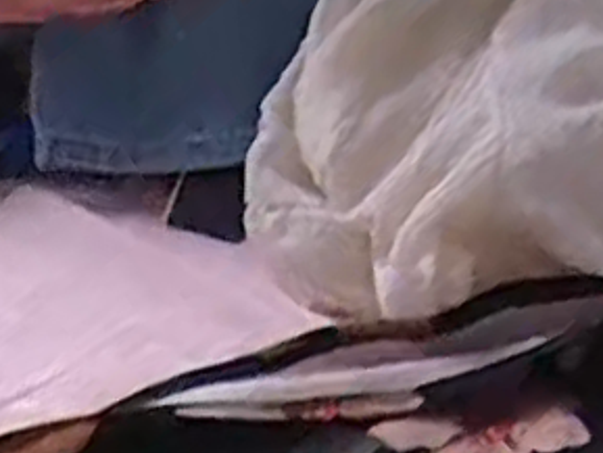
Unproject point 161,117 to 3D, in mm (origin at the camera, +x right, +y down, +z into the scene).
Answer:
(-80, -63, 717)

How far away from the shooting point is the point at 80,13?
731 millimetres

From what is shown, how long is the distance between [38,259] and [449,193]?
22.2 cm

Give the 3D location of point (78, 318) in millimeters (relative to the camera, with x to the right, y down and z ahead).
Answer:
(-111, 45, 631)

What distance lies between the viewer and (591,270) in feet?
1.97

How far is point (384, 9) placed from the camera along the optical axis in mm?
715

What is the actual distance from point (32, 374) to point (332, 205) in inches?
6.64

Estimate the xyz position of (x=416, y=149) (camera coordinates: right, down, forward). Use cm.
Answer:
(6.0, -4.0, 63.9)

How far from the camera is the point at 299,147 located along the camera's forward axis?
0.67 m

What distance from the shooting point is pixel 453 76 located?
2.251 feet

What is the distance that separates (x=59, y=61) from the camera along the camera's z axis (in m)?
0.73

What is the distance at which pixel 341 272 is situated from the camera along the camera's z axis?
0.63 meters

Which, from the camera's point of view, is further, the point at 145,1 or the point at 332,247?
the point at 145,1

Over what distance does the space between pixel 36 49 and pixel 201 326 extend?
213 millimetres

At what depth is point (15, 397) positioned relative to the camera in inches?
22.79

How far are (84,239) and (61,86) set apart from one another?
10.0cm

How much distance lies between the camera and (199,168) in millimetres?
714

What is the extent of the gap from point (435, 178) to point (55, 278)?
0.20m

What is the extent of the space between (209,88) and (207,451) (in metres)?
0.26
